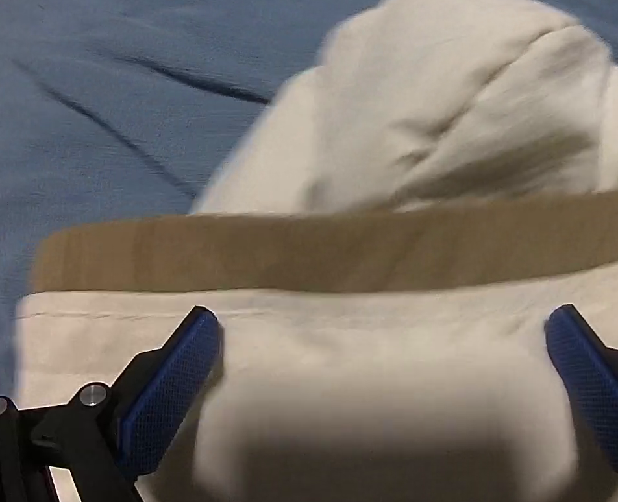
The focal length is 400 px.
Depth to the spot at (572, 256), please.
Roughly 4.7 inches.

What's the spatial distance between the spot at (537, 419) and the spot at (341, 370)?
That's roughly 2.5 inches.

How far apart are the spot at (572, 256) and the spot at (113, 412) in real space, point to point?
About 5.8 inches.

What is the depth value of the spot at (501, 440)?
3.9 inches from the camera.

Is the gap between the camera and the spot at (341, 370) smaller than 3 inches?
no

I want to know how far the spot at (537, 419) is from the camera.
Looks like 3.9 inches.

